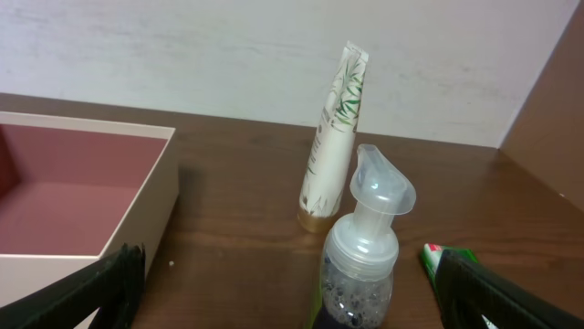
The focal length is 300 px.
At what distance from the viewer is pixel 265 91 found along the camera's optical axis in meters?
0.584

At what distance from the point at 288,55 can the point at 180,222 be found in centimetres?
36.3

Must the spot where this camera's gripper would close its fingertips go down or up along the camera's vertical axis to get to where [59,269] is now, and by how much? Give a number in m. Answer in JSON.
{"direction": "down", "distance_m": 0.035}

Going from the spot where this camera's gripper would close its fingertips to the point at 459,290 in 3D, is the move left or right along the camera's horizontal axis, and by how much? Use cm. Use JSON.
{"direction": "right", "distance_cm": 4.8}

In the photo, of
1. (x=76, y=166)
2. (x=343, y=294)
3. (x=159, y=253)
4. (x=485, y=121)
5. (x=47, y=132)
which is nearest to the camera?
(x=343, y=294)

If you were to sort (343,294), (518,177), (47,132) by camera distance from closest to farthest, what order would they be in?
(343,294) → (47,132) → (518,177)

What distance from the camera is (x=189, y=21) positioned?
20.05 inches

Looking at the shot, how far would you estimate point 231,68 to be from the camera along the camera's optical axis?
557mm

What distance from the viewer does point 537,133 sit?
0.584 meters

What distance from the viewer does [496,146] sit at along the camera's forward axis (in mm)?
675

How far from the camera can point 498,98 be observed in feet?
2.018

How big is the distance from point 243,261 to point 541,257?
1.231ft

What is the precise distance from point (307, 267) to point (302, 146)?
273mm

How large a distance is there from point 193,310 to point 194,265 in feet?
0.158

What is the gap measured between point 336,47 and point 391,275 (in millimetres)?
464

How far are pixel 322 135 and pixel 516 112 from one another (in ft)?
1.882

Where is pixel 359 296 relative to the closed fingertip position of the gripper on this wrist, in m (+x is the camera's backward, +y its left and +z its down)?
(-0.071, -0.040, 0.040)

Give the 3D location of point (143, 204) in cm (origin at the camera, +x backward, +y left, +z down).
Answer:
(-24.6, 12.1, 3.4)

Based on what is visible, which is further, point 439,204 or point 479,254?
point 439,204

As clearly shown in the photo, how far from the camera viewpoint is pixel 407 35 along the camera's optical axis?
21.36 inches

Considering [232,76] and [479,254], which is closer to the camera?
[479,254]

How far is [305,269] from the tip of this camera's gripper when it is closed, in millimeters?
224

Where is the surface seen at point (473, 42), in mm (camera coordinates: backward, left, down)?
(-556, -349, -229)

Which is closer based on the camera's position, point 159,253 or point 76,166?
point 159,253

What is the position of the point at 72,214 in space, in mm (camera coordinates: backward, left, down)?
(-324, 240, 56)

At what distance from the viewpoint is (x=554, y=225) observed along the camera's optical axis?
43.8 cm

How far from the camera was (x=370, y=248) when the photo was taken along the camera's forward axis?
6.51 inches
